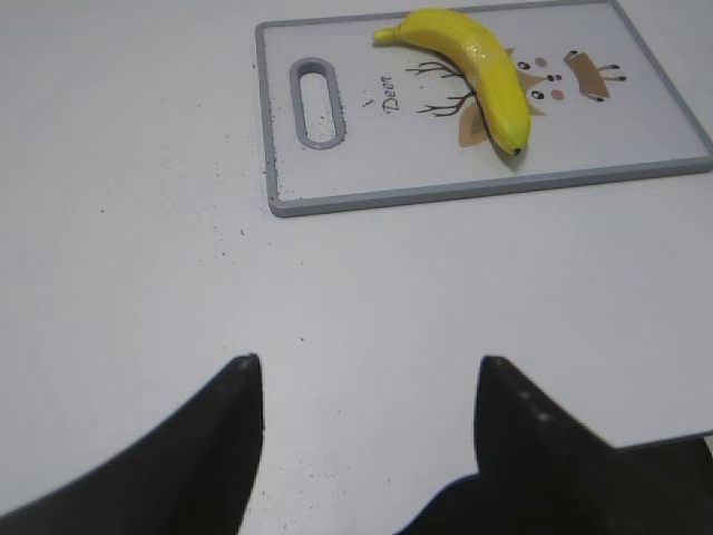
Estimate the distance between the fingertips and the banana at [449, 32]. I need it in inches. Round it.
I estimate 17 in.
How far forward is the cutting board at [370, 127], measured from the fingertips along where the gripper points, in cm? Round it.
Around 36 cm to go.
